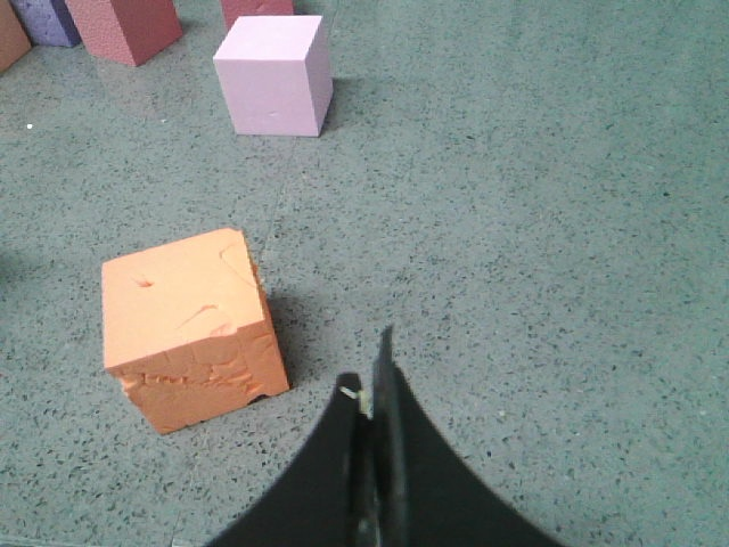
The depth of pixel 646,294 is 292 mm.
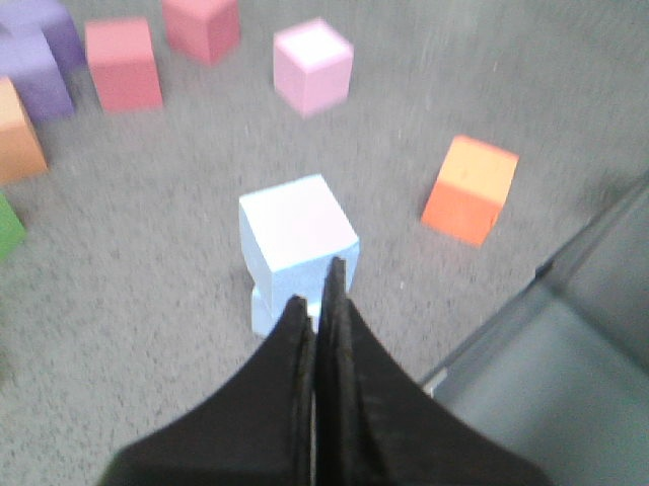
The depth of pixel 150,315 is 390 mm.
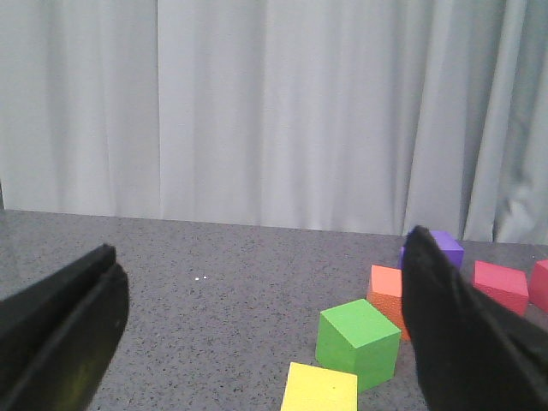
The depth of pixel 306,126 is 711 mm.
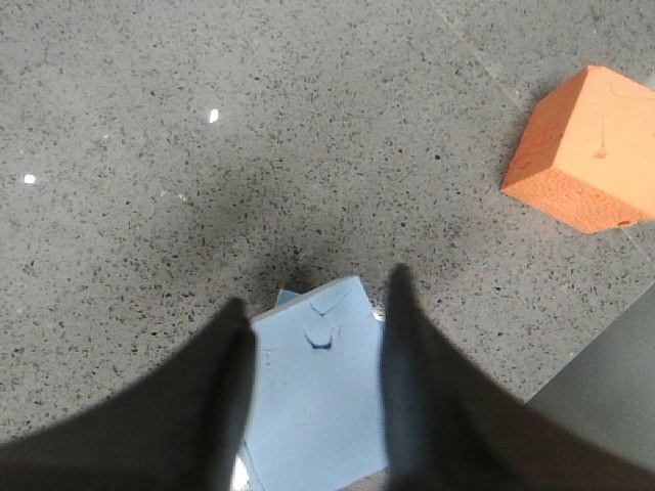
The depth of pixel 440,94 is 312 mm.
